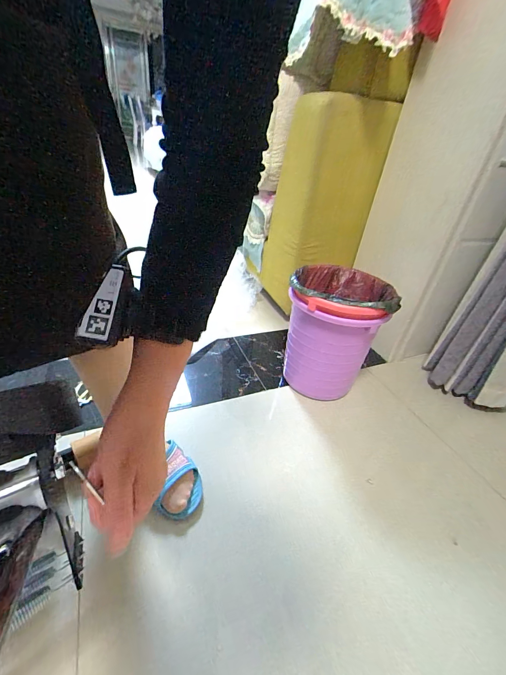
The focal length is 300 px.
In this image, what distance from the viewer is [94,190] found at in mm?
361

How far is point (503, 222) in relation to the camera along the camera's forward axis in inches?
29.98

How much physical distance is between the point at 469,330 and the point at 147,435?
862mm

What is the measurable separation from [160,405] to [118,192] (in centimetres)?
28.0

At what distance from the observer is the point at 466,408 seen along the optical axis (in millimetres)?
798

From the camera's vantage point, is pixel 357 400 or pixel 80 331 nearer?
pixel 80 331

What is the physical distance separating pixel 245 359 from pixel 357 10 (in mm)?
861

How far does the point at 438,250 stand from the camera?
2.630ft

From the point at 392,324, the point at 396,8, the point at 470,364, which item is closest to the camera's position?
the point at 396,8

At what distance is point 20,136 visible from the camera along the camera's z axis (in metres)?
0.31

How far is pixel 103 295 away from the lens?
0.816ft

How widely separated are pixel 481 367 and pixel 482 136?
1.756 ft

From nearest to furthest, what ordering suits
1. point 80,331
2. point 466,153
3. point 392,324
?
point 80,331, point 466,153, point 392,324

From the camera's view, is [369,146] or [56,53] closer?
[56,53]

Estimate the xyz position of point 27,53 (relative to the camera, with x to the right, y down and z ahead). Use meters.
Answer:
(-0.213, -0.268, 0.286)

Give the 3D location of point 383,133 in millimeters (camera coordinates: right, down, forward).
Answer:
(354, -556, 825)

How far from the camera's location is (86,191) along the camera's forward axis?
1.174ft

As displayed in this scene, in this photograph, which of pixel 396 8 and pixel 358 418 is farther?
pixel 358 418

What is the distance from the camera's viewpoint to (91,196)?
1.185 ft

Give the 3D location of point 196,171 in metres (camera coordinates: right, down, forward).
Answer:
(-0.049, -0.143, 0.261)

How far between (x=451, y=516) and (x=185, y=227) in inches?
32.37

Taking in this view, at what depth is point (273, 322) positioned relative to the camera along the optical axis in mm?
1182

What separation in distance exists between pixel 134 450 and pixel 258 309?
102.2cm
